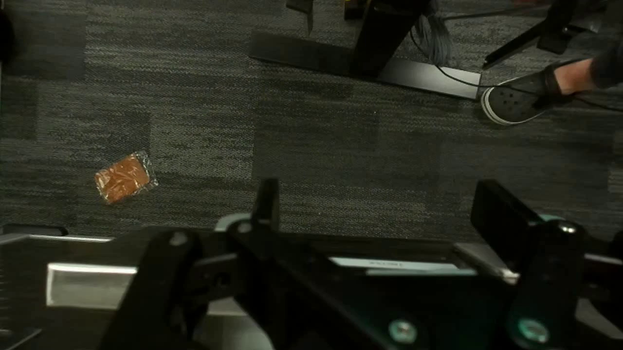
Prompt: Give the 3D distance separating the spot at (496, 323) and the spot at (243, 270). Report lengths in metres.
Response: Approx. 0.07 m.

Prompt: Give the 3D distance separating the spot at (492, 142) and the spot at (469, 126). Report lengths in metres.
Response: Approx. 0.09 m.

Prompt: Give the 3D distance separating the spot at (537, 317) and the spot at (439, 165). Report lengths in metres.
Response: Approx. 1.15 m.

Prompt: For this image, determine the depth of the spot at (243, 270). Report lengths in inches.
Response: Approx. 4 in.

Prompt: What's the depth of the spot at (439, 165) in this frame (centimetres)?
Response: Approx. 116 cm.

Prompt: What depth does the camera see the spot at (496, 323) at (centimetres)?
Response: Approx. 8 cm.

